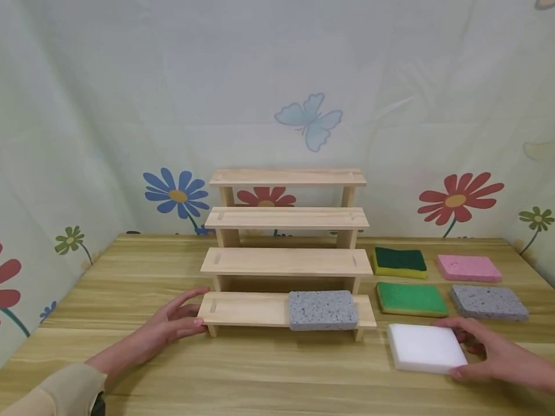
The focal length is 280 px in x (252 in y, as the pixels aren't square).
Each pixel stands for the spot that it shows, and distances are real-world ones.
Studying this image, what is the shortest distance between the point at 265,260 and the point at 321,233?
0.280 metres

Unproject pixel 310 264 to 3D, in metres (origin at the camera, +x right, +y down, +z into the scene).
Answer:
(0.058, 0.109, 0.496)

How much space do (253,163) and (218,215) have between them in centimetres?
14.6

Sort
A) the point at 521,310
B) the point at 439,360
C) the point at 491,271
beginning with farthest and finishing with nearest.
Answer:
the point at 491,271 → the point at 521,310 → the point at 439,360

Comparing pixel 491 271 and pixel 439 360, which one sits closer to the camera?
pixel 439 360

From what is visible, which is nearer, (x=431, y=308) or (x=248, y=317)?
(x=248, y=317)

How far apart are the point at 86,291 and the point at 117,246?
0.161 metres

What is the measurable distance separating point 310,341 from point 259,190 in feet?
1.157

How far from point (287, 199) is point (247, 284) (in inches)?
8.93

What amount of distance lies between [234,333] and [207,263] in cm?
14.5

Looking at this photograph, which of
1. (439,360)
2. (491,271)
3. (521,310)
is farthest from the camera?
(491,271)

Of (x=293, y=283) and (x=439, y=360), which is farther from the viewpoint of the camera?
(x=293, y=283)

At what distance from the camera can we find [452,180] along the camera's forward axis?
0.608 metres

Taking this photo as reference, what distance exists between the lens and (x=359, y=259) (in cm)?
50.7

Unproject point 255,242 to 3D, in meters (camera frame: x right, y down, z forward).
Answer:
(-0.055, 0.098, 0.727)

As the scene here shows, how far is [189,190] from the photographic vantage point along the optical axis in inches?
25.75

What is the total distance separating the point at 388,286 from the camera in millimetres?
574

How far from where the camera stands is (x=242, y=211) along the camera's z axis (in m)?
0.548

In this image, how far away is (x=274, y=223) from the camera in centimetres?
51.8

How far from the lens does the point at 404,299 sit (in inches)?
21.24

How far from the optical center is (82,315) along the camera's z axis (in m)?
0.540

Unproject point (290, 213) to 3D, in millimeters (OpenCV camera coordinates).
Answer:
(25, 11, 537)

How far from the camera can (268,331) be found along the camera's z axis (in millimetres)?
506
